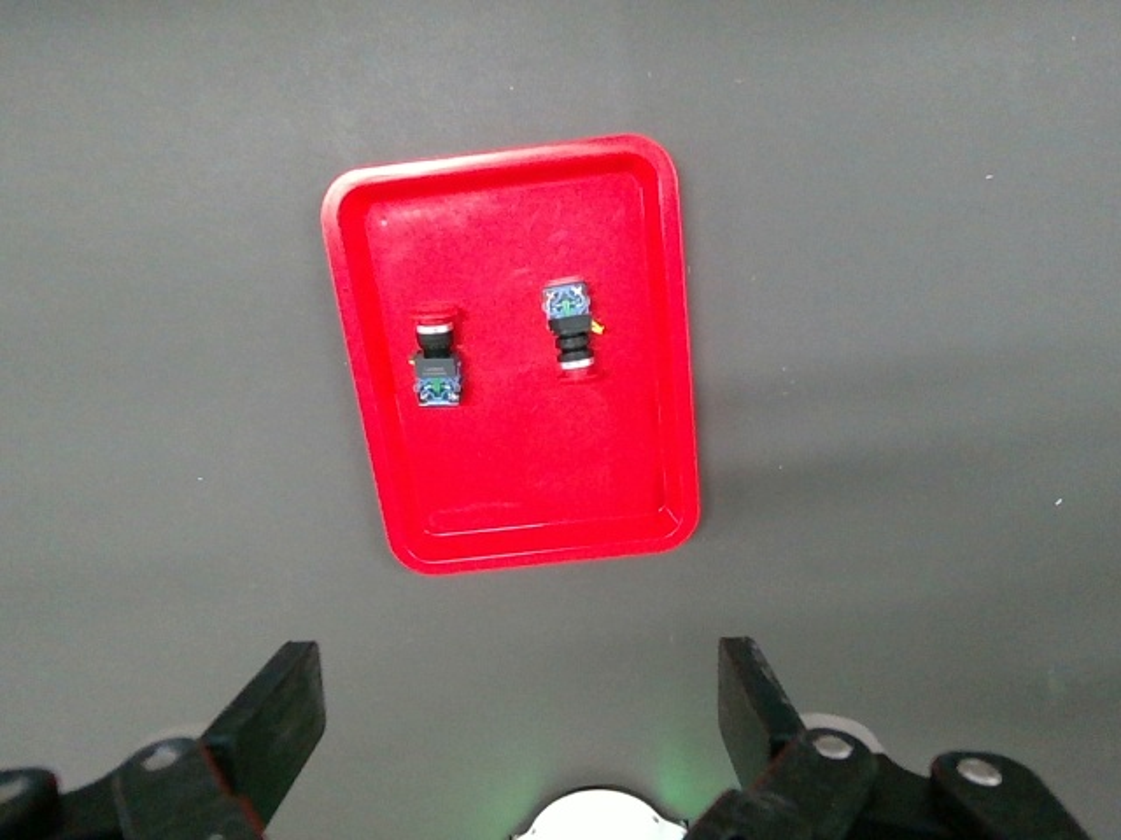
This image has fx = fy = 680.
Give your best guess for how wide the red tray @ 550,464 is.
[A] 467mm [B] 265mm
[B]
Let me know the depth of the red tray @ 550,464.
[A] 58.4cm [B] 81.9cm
[A]
